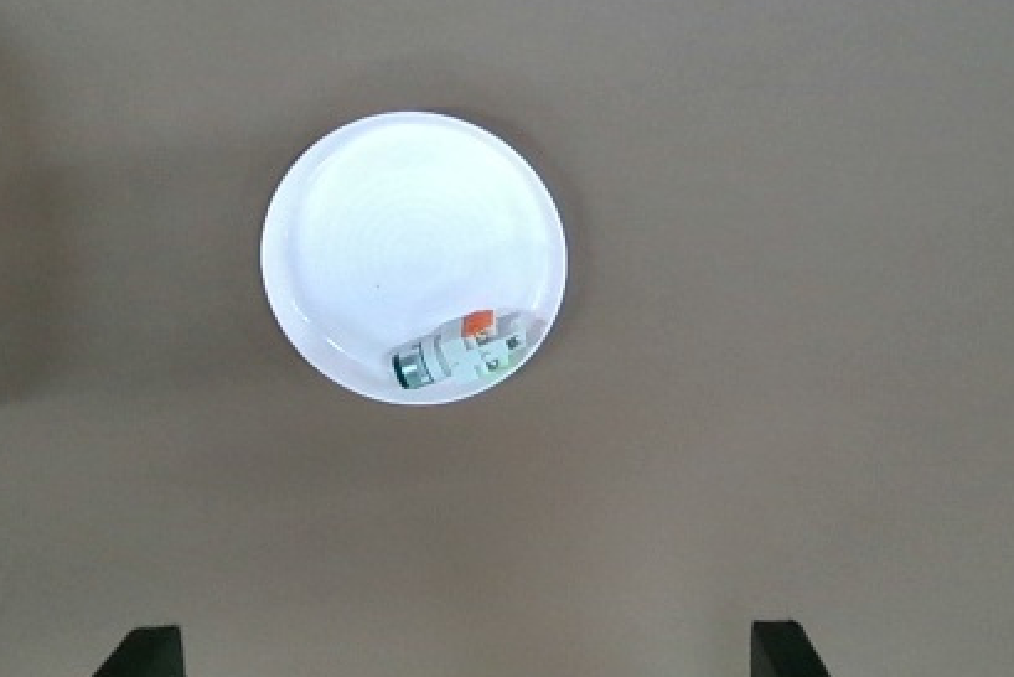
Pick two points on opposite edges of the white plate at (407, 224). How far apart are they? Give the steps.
True size ≈ 18.2 cm
Edge pixels: (309, 362), (516, 155)
Size in the image = √((516 - 309)² + (362 - 155)²) = 293 px
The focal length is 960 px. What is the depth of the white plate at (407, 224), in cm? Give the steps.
Depth = focal length · true size / size in the image = 960 · 18.2 / 293 = 59.6 cm
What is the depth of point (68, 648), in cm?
67.7
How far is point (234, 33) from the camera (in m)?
0.556
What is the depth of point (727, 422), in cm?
63.2
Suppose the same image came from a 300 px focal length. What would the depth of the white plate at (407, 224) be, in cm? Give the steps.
Depth = focal length · true size / size in the image = 300 · 18.2 / 293 = 18.6 cm
